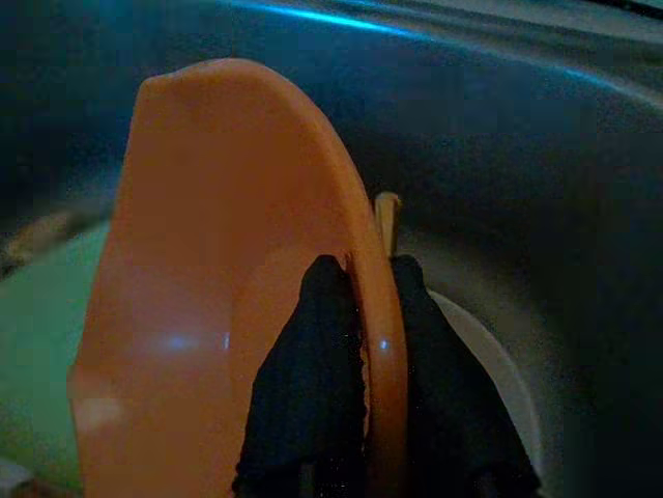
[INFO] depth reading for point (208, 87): 0.14 meters.
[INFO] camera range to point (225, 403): 0.18 meters.
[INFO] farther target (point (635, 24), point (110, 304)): Point (635, 24).
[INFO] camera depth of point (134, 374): 0.20 meters.
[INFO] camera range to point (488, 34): 0.25 meters.
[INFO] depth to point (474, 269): 0.31 meters.
